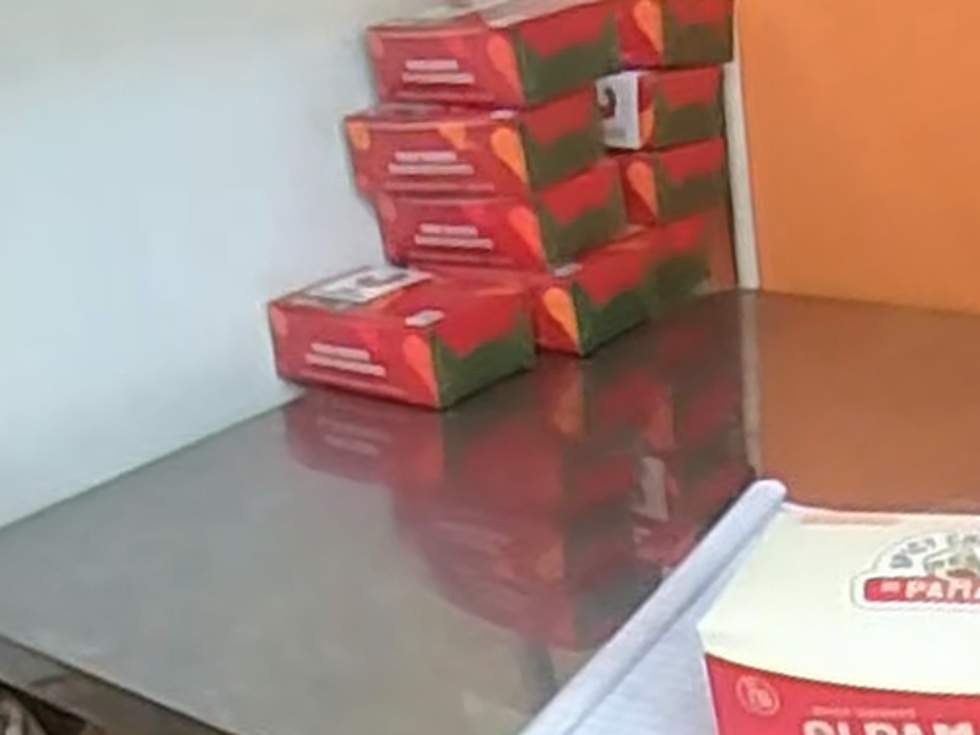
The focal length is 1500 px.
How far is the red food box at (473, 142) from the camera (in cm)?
117.9
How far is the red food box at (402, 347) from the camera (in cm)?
113.1
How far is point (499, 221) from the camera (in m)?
1.17
